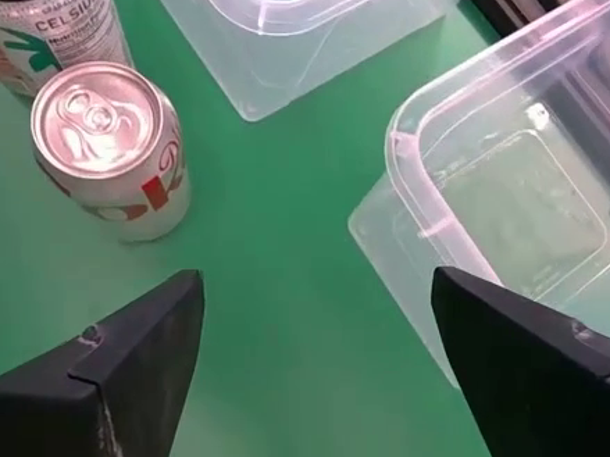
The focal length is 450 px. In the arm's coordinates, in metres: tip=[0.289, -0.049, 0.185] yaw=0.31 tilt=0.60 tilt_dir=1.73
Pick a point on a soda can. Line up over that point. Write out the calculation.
Soda can: at (43, 9)
Spot straight below the gripper: (273, 314)
Offset right in the picture ≈ -0.101 m
Offset up in the picture ≈ 0.112 m
Picture right, in the arm's axes = (cos(yaw), sin(yaw)) = (cos(0.31), sin(0.31)) = (0.952, 0.305)
Picture up, in the arm's axes = (-sin(yaw), cos(yaw)) = (-0.305, 0.952)
Move = offset right × picture right + offset up × picture up = -0.101 × (0.952, 0.305) + 0.112 × (-0.305, 0.952) = (-0.130, 0.076) m
New position = tip + move = (0.289, -0.049) + (-0.130, 0.076) = (0.159, 0.027) m
Length of the move = √((-0.130)² + 0.076²) = 0.151 m
Already lined up (within 0.02 m)? 0.151 ≥ 0.02, so no
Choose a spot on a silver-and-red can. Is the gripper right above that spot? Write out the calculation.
Silver-and-red can: at (104, 118)
Spot straight below the gripper: (273, 314)
Offset right in the picture ≈ -0.083 m
Offset up in the picture ≈ 0.079 m
Picture right, in the arm's axes = (cos(yaw), sin(yaw)) = (cos(0.31), sin(0.31)) = (0.952, 0.305)
Picture up, in the arm's axes = (-sin(yaw), cos(yaw)) = (-0.305, 0.952)
Move = offset right × picture right + offset up × picture up = -0.083 × (0.952, 0.305) + 0.079 × (-0.305, 0.952) = (-0.103, 0.050) m
New position = tip + move = (0.289, -0.049) + (-0.103, 0.050) = (0.186, 0.001) m
Length of the move = √((-0.103)² + 0.050²) = 0.114 m
Lined up (within 0.02 m)? 0.114 ≥ 0.02, so no
